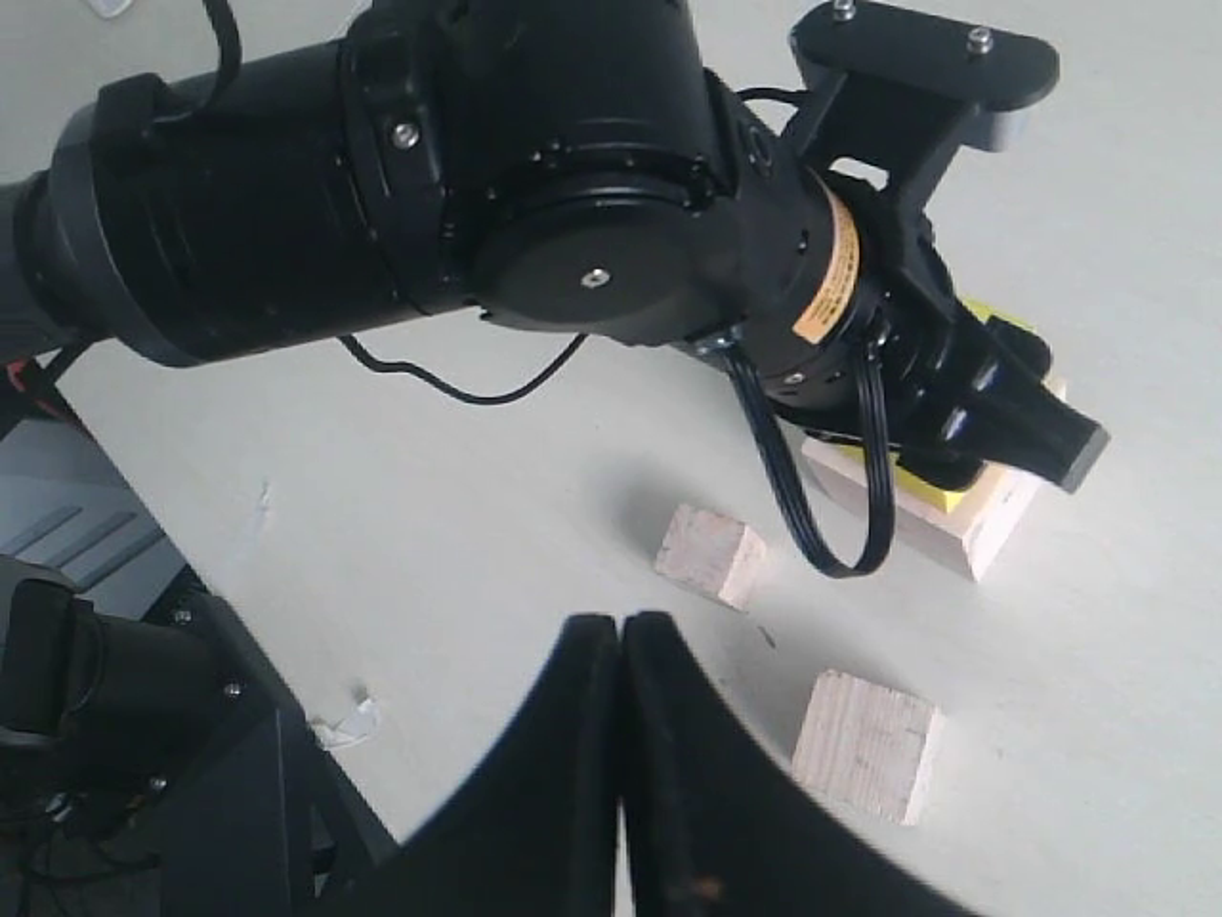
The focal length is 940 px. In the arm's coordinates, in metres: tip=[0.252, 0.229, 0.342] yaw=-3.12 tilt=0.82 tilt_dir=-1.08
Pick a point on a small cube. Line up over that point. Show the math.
Small cube: pixel (867, 744)
Spot straight below the gripper: (940, 748)
Error right in the image ≈ -0.027 m
Error up in the image ≈ 0.001 m
Image right, in the arm's axes = (cos(yaw), sin(yaw)) = (cos(-3.12), sin(-3.12)) = (-1.000, -0.022)
Image up, in the arm's axes = (-sin(yaw), cos(yaw)) = (0.022, -1.000)
Move = error right * image right + error up * image up = -0.027 * (-1.000, -0.022) + 0.001 * (0.022, -1.000) = (0.027, 0.000) m
New position = tip + move = (0.252, 0.229) + (0.027, 0.000) = (0.279, 0.229) m
Distance to move = sqrt(0.027^2 + 0.000^2) = 0.027 m
Lined up before the move (within 0.02 m)? 0.027 >= 0.02, so no
